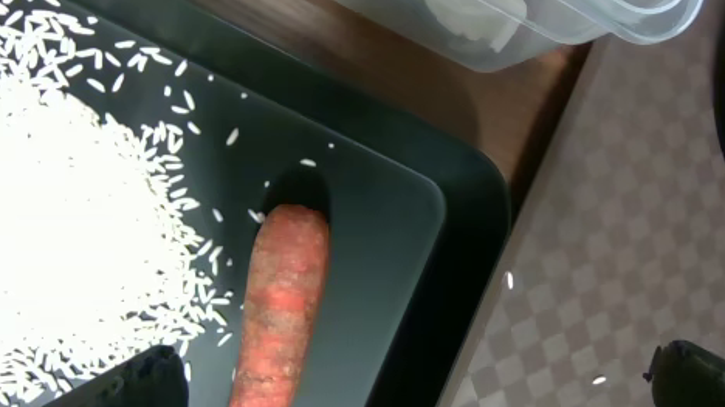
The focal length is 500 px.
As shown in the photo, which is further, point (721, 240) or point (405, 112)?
point (721, 240)

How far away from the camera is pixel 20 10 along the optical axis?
0.18 meters

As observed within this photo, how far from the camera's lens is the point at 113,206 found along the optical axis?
7.44 inches

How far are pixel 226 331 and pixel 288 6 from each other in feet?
0.42

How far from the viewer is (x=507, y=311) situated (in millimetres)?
222

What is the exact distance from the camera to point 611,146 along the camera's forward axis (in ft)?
0.77

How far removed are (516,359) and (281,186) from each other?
5.09 inches

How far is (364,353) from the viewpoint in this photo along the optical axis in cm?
20.9

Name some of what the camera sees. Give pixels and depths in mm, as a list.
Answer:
- white rice [25, 225]: 184 mm

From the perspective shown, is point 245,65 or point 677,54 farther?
point 677,54

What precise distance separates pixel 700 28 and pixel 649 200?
9.8 cm

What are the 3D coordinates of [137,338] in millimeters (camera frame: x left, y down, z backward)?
(80, 49, -191)

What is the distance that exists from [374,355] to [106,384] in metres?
0.14

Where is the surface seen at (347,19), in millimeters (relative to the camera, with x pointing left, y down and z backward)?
(6, -76, -209)

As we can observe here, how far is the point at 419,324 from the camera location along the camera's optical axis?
0.21 meters

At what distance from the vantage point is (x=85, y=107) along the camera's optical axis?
0.19m

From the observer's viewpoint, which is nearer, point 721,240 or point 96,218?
point 96,218

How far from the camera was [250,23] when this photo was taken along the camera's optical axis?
20.1 centimetres
